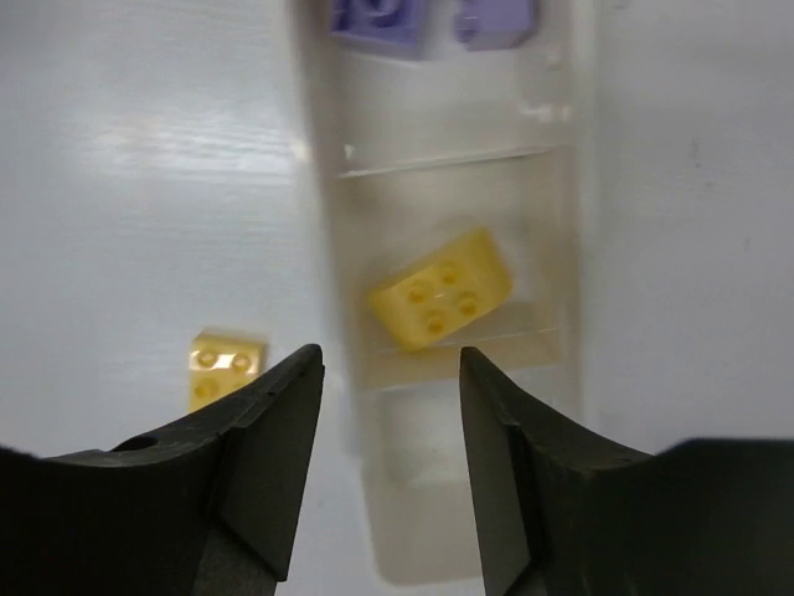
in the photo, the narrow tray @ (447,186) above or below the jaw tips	above
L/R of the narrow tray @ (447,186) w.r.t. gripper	right
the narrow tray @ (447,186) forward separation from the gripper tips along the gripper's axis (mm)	97
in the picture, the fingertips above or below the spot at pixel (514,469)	above
